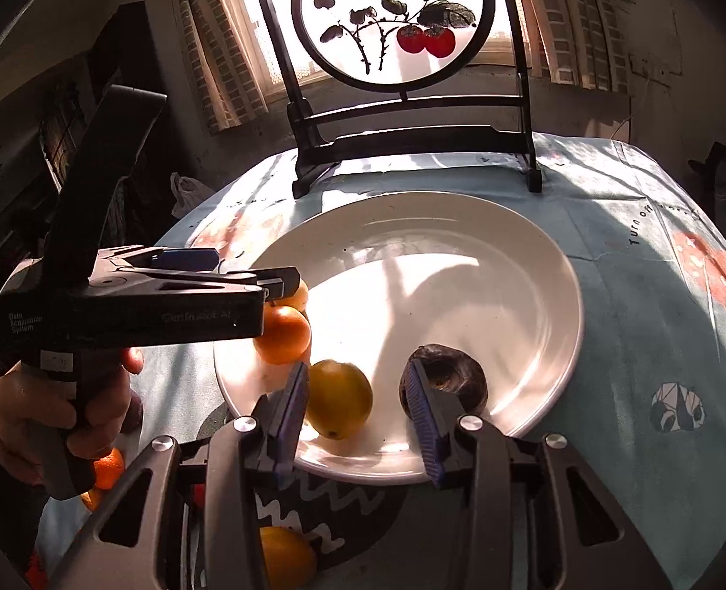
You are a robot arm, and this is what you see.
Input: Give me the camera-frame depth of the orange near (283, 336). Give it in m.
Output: Depth: 0.178 m.
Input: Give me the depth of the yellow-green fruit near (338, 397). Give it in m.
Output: Depth: 0.132 m.
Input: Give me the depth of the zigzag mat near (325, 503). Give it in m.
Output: Depth: 0.129 m.
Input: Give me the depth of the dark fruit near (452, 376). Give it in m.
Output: Depth: 0.135 m.
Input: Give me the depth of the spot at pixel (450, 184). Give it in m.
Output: Depth: 0.340 m.
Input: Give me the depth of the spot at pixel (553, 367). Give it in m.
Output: Depth: 0.126 m.
